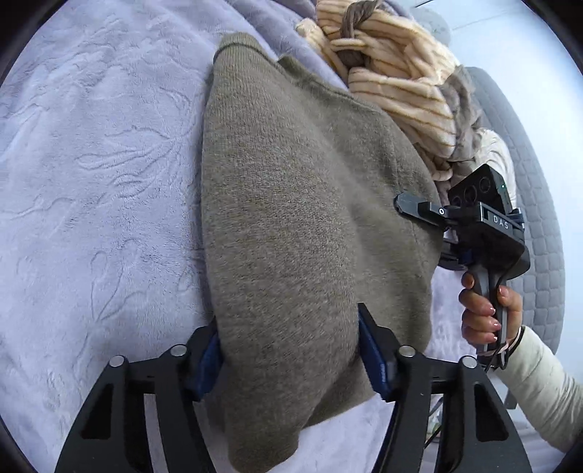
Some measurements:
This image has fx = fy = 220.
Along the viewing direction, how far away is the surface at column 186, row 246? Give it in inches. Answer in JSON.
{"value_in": 4.4}
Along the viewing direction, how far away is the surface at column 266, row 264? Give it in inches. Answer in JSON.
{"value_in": 3.6}
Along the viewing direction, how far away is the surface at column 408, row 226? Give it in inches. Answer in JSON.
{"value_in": 6.4}
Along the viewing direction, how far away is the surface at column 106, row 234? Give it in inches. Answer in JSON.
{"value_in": 3.3}
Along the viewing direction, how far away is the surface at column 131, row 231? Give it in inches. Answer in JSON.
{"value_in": 3.7}
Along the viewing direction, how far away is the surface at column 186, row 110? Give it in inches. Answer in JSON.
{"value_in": 4.6}
